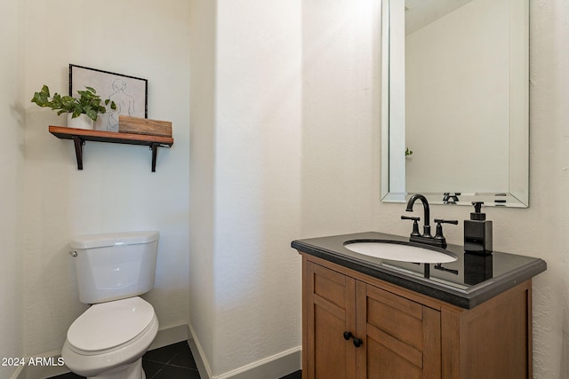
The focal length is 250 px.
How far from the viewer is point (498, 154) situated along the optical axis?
0.90 meters

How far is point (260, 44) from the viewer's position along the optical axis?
1.45 metres

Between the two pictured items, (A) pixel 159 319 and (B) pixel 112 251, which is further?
(A) pixel 159 319

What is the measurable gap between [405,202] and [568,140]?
554 mm

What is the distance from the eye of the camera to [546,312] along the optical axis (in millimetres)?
773

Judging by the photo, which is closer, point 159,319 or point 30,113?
point 30,113

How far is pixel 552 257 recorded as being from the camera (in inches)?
30.0

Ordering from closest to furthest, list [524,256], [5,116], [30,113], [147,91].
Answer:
1. [524,256]
2. [5,116]
3. [30,113]
4. [147,91]

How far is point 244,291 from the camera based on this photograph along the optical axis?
4.58ft

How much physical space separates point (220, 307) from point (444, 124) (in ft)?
4.49

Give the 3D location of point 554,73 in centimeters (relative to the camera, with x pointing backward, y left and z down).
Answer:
(-77, -82, -35)

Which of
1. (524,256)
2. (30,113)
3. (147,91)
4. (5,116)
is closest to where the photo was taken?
(524,256)

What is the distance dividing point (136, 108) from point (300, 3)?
4.22 feet

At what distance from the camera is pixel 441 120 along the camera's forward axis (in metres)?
1.08

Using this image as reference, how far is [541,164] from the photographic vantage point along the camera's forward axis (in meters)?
0.79

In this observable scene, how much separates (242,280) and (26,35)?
1.87 metres

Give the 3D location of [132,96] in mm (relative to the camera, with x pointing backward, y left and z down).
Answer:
(-1731, 1036, -638)

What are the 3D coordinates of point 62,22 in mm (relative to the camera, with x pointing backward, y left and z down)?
(-1557, 1363, -1027)

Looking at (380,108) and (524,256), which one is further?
(380,108)

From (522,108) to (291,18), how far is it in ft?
4.28

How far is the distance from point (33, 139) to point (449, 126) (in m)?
2.19

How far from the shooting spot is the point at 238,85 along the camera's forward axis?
4.53 feet

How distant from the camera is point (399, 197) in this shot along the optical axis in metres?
1.21
